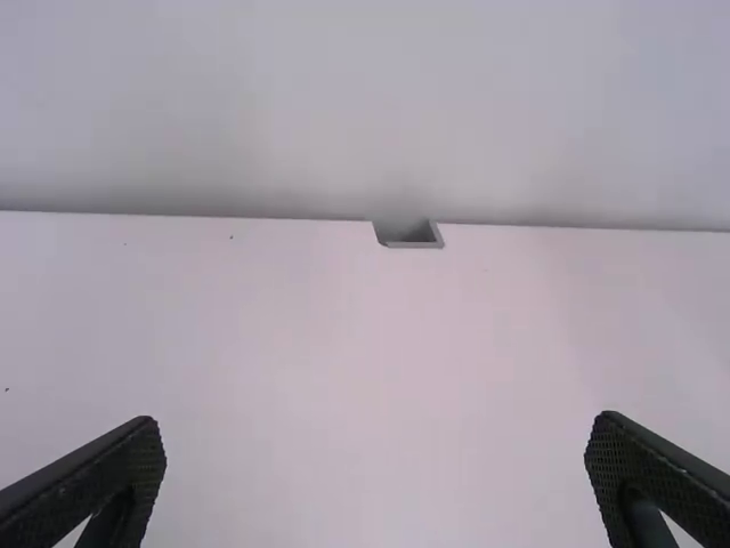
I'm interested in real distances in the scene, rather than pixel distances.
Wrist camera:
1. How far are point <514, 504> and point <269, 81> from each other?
12.7 inches
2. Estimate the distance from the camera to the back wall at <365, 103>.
13.1 inches
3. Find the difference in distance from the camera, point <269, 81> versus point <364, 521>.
1.8 inches
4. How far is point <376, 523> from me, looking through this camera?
10.0 inches
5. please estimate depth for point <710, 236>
23.6 inches
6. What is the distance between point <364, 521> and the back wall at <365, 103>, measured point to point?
11.1 inches
